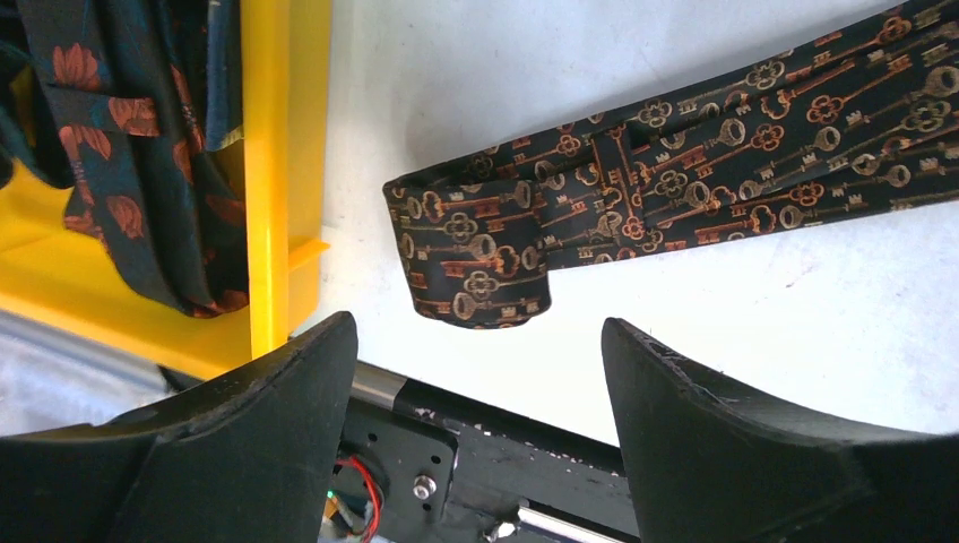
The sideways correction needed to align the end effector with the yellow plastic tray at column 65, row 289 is 21.8 cm left.
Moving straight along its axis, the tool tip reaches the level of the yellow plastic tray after 7.4 cm.
